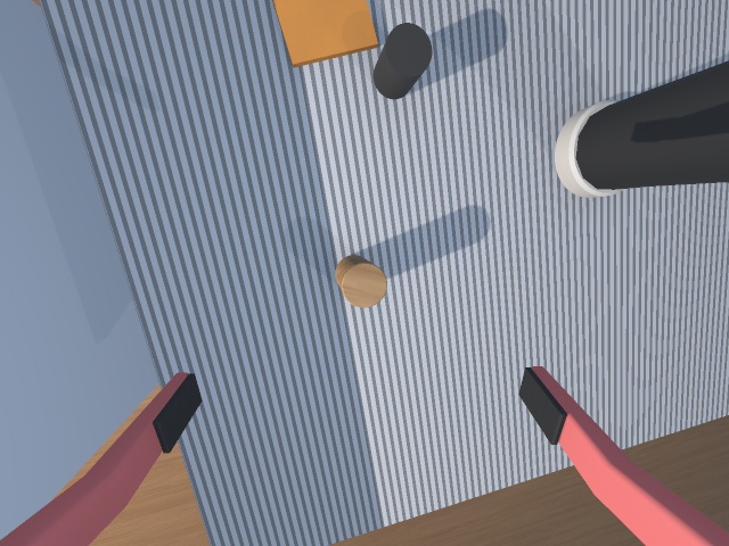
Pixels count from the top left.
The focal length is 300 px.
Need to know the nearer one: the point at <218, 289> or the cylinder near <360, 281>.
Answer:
The cylinder near <360, 281>
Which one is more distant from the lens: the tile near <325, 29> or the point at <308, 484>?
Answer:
The point at <308, 484>
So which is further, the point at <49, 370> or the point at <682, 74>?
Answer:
The point at <49, 370>
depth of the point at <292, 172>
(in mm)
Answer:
264 millimeters
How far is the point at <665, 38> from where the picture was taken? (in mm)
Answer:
308 millimeters
